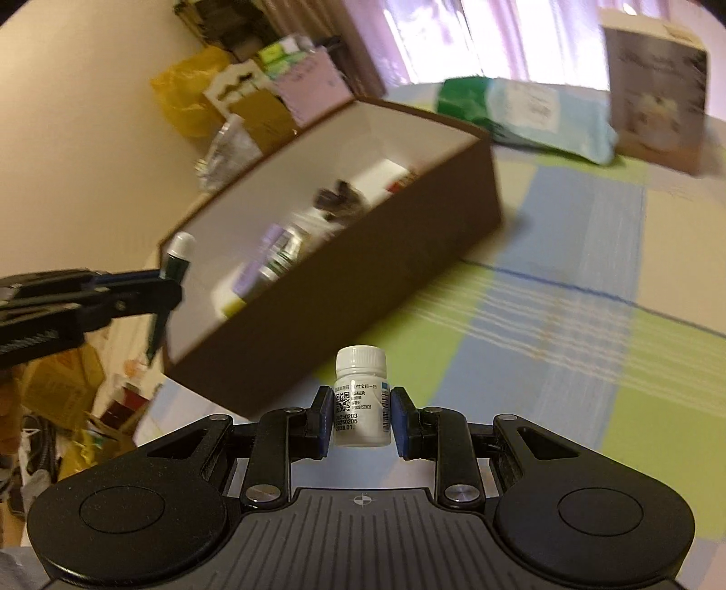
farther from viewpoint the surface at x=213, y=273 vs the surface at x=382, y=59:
The surface at x=382, y=59.
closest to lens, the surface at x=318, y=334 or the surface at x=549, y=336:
The surface at x=549, y=336.
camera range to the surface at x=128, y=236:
1.334 meters.
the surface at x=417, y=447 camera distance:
0.093 meters.
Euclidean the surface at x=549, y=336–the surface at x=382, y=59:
1.674 meters.
